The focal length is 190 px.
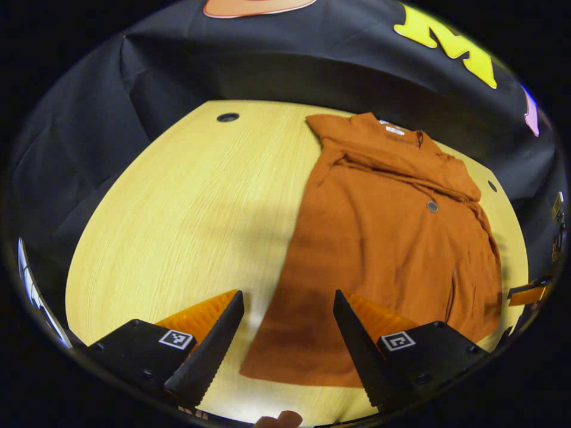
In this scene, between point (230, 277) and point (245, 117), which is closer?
point (230, 277)

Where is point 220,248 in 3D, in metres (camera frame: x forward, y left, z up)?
(0.189, 0.069, -0.040)

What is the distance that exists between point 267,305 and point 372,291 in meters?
0.103

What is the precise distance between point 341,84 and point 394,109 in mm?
161

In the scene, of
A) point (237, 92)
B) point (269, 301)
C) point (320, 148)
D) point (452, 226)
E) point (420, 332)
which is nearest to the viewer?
point (420, 332)

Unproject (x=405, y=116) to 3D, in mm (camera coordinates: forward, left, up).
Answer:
(381, -327, 310)

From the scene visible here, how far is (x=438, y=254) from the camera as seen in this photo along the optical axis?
0.595 feet

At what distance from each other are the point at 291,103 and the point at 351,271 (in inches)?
19.47

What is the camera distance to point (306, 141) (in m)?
0.314

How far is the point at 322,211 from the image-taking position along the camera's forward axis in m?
0.216

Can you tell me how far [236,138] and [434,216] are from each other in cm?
36.1

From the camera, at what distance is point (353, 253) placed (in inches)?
7.38

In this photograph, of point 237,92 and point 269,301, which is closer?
point 269,301

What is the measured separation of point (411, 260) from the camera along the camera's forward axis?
17.9 centimetres

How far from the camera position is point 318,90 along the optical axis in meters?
0.399

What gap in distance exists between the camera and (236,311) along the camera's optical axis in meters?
0.119

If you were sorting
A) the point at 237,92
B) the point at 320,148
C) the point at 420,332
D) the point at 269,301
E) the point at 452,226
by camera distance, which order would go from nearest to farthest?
the point at 420,332, the point at 269,301, the point at 452,226, the point at 320,148, the point at 237,92

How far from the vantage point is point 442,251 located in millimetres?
183

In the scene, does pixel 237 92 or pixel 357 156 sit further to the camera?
pixel 237 92

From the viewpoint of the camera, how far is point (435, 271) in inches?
6.60

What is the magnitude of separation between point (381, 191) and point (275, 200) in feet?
0.487

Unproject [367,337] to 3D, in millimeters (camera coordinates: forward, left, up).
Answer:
(70, -40, -71)

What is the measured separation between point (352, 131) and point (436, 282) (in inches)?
11.92
